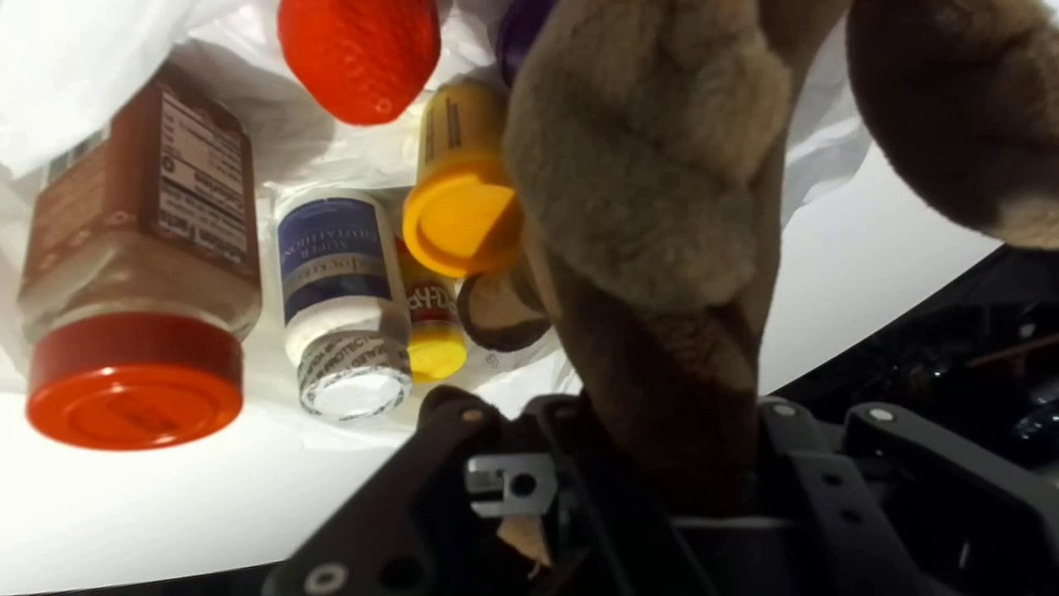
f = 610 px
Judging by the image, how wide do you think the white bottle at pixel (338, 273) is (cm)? 4.3 centimeters or so.
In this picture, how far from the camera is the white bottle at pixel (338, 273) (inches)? Roughly 8.6 inches.
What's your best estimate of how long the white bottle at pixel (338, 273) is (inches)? About 3.5 inches, I think.
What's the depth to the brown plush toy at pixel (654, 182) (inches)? Roughly 4.0 inches from the viewpoint.
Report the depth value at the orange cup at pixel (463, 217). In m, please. It's 0.199 meters away.
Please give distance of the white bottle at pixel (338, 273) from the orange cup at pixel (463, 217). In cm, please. Roughly 5.4 centimeters in a straight line.
